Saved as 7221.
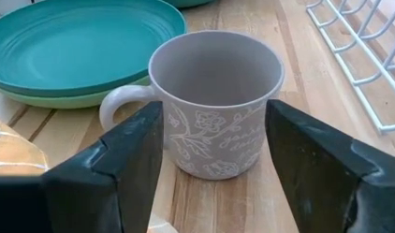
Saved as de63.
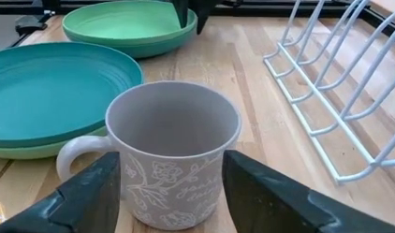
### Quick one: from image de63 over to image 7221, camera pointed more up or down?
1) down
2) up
1

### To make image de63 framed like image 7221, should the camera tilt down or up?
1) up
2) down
2

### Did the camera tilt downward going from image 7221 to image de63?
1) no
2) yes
1

